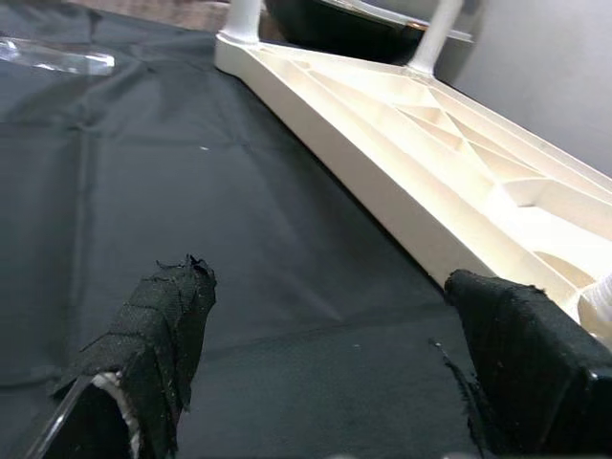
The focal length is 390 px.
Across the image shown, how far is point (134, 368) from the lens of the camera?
0.205 ft

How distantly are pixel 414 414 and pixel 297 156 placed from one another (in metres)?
0.25

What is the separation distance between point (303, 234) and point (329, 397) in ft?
0.39

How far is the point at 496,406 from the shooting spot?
0.08 metres

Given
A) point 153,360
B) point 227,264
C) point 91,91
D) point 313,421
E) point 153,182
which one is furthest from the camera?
point 91,91

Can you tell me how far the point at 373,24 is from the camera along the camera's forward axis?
66.8 cm

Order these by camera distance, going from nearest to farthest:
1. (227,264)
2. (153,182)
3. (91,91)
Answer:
(227,264)
(153,182)
(91,91)

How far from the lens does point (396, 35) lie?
2.231 ft

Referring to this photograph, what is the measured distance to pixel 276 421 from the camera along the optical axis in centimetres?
16.7

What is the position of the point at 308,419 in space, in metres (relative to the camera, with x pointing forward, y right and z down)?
(0.172, -0.001, 0.084)

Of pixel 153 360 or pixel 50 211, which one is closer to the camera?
pixel 153 360

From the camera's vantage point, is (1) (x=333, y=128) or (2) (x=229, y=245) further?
(1) (x=333, y=128)

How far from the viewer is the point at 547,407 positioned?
6.7 cm

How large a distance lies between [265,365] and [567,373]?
14.4cm

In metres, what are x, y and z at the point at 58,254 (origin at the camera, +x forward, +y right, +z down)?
(0.201, -0.130, 0.013)

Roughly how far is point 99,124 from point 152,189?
94 mm

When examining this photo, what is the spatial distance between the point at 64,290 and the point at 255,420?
0.362 feet

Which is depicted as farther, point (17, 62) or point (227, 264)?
point (17, 62)

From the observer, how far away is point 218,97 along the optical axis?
16.64 inches

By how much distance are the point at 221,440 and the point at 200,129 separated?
10.70 inches

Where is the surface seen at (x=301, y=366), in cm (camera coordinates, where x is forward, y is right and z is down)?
(19.1, -0.4, 6.7)

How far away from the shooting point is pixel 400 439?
6.93 inches

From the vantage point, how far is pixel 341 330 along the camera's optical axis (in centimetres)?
21.7
